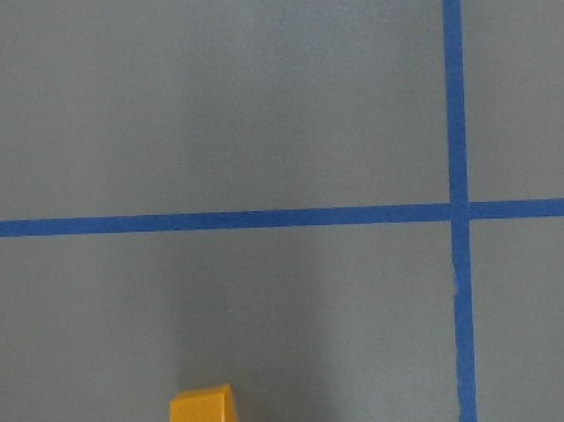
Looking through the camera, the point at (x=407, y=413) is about 13.3 inches away.
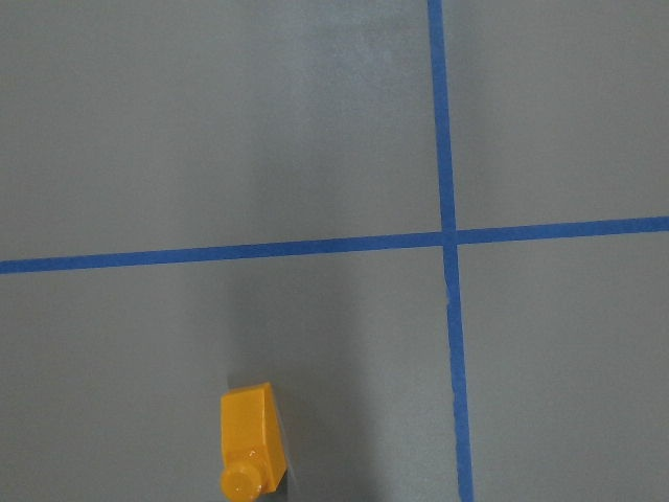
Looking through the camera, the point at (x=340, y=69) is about 13.7 inches away.
